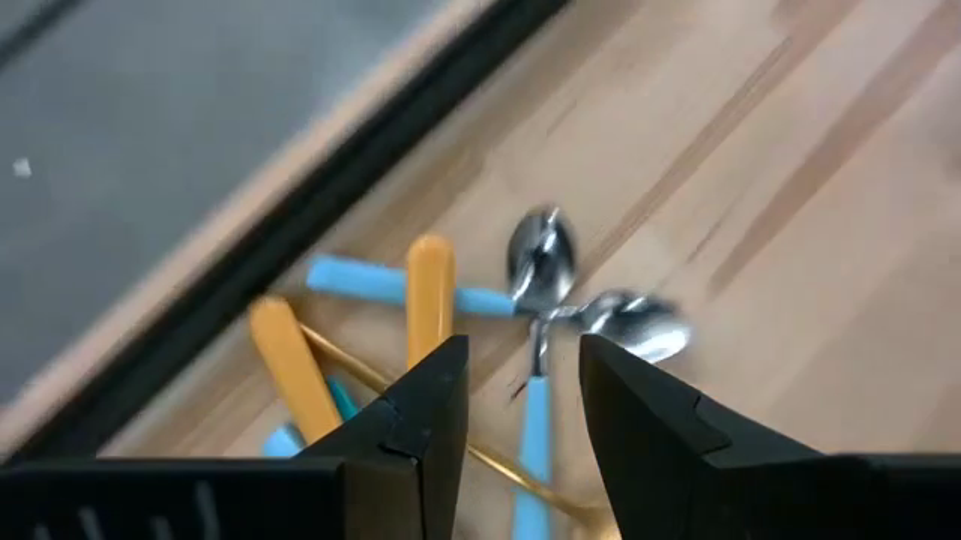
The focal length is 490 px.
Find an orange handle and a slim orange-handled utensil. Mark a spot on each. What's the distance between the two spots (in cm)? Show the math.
Orange handle: at (431, 270), depth ≈ 19.3 cm
Slim orange-handled utensil: at (275, 327), depth ≈ 19.7 cm
Gap across the image ≈ 6.8 cm
Depth gap = 19.7 − 19.3 = 0.4 cm
Distance = √(gap across the image² + depth gap²) = √(6.8² + 0.4²) = 6.8 cm
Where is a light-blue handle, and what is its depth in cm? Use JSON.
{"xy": [341, 276], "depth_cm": 19.9}
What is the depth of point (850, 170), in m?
0.206
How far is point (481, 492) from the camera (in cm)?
19.0
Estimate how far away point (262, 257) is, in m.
0.198
